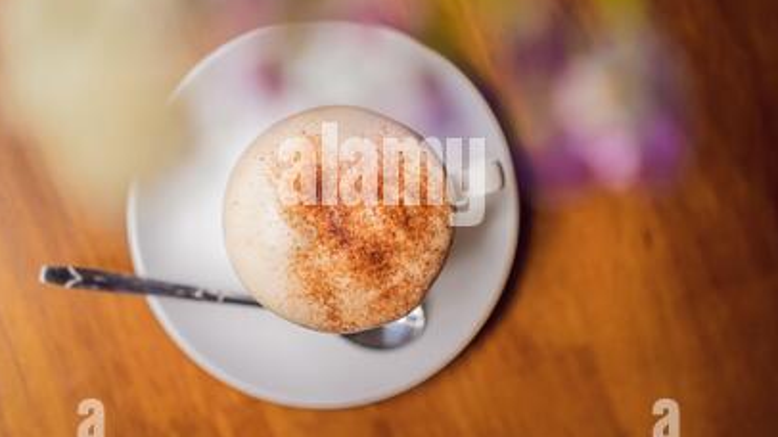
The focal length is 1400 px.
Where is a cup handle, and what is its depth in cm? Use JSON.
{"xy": [476, 192], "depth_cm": 54.1}
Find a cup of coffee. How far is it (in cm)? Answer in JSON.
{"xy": [347, 215], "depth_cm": 51.1}
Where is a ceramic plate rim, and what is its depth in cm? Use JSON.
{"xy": [391, 390], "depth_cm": 55.3}
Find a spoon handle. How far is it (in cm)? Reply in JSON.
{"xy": [133, 284], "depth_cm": 53.9}
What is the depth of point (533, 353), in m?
0.573
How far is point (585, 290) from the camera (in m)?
0.574
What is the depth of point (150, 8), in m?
0.559
